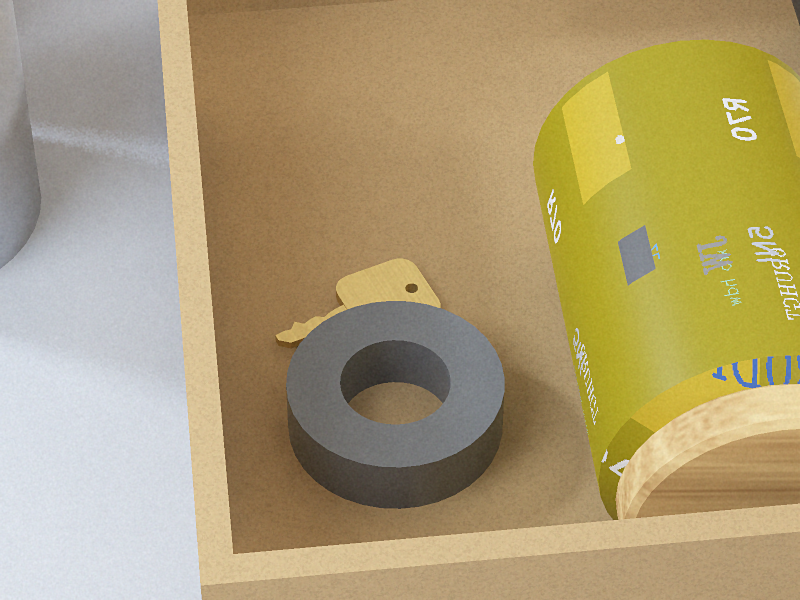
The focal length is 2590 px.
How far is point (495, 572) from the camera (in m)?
0.645
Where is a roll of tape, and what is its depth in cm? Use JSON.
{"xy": [395, 450], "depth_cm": 73.2}
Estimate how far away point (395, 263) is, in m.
0.801
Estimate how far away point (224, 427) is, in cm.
76.2
